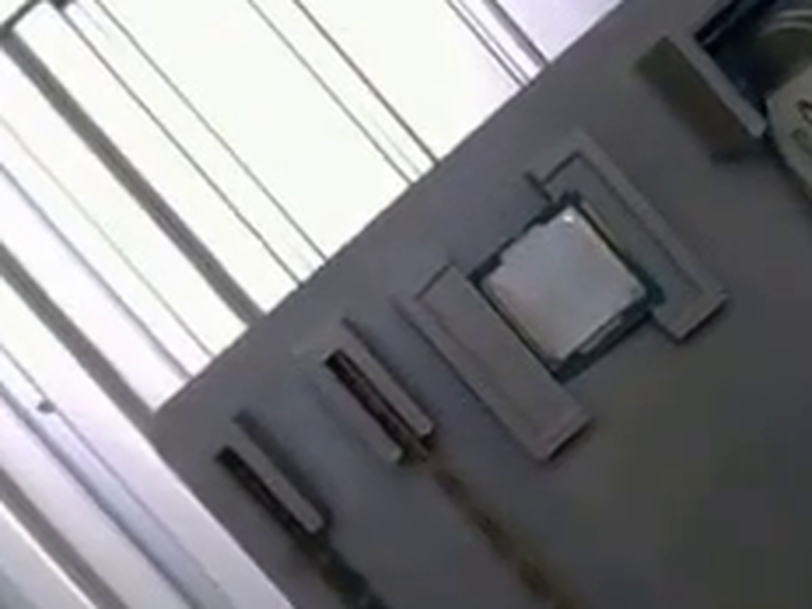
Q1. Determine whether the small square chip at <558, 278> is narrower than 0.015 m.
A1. No.

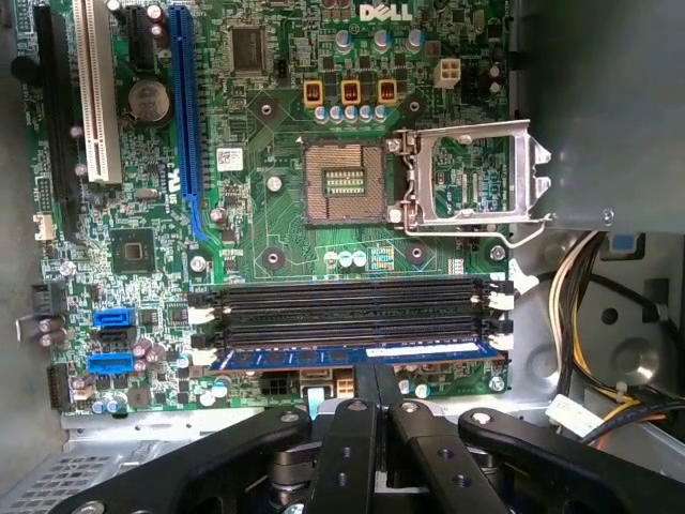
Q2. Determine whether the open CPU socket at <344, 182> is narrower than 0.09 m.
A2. Yes.

